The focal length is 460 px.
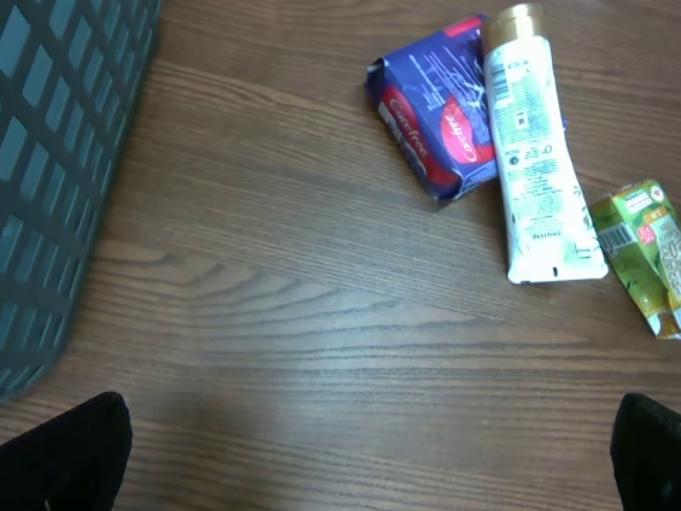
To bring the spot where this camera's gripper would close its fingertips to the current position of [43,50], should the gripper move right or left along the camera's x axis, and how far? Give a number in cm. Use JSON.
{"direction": "left", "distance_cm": 14.1}

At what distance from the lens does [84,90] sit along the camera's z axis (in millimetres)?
267

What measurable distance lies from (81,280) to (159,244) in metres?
0.06

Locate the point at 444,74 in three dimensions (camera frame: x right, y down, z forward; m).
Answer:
(0.083, -0.143, 0.359)

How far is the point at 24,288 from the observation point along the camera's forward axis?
25.2 cm

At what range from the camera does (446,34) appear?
372 mm

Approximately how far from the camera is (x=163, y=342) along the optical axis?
1.131 ft

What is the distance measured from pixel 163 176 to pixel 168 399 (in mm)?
171

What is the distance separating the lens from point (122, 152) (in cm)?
36.5

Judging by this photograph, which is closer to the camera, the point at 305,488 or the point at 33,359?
the point at 33,359

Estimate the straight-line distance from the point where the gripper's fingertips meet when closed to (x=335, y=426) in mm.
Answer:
267

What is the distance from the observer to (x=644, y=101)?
454 mm

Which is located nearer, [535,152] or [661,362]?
[535,152]

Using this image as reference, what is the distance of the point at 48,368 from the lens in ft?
1.05

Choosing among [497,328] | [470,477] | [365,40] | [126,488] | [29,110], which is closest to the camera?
[29,110]

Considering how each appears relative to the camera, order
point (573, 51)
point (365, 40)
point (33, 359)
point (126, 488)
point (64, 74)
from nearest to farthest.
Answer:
point (64, 74) < point (33, 359) < point (126, 488) < point (365, 40) < point (573, 51)

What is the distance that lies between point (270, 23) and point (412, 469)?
0.40m

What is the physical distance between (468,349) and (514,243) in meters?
0.09

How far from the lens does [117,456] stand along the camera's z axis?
94mm

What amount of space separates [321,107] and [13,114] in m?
0.24

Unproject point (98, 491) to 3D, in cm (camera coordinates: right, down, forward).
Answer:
(-4.5, 4.4, 8.7)

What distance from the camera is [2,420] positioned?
321mm

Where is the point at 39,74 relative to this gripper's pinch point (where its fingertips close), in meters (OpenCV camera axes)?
(-0.144, -0.118, 0.124)

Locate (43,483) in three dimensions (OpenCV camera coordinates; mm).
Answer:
(-46, 36, 74)

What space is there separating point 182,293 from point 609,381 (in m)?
0.36

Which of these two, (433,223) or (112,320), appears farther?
(433,223)

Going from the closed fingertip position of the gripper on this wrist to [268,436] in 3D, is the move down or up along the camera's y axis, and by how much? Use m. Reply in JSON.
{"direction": "down", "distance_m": 0.098}
